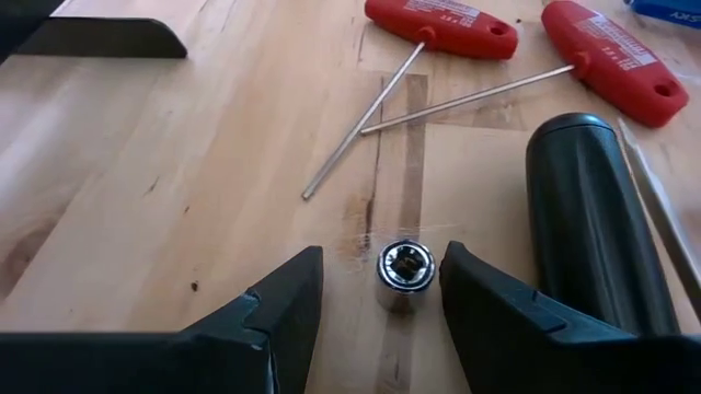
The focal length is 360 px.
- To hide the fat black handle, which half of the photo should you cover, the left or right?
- Right
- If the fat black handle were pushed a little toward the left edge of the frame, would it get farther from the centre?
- No
